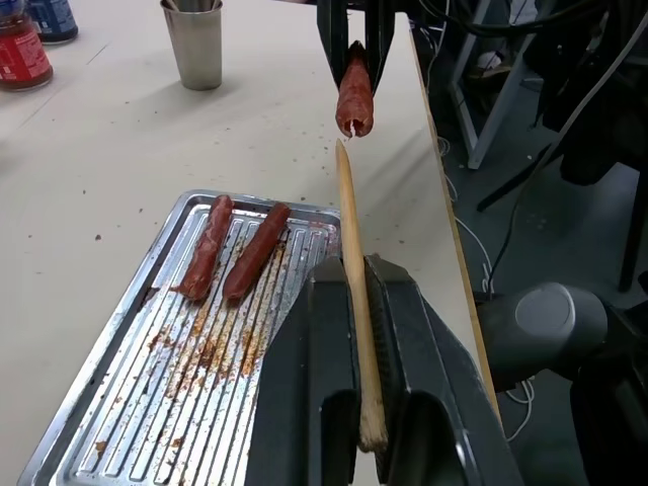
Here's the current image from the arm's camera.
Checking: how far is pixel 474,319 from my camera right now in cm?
Approximately 29.3 cm.
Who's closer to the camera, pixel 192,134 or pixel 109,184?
Pretty sure it's pixel 109,184.
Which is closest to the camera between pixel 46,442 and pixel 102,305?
That's pixel 46,442.
